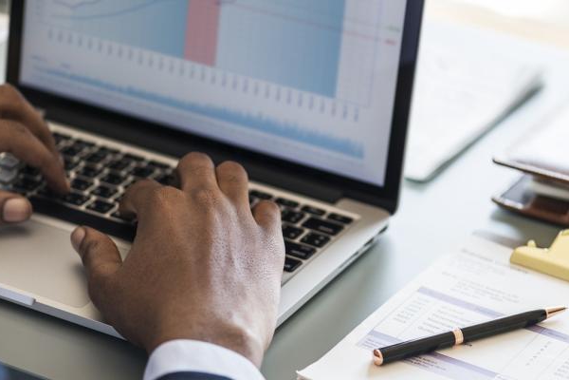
> Please give distance of the laptop keyboard @ (110,183) from the pen @ (462,334). Report lengths in mm.
277 mm
> Please tell me how long the pen @ (462,334) is. Report lengths in mm.
112 mm
> How far from the camera would you say the laptop keyboard is, in mm?
1085 mm
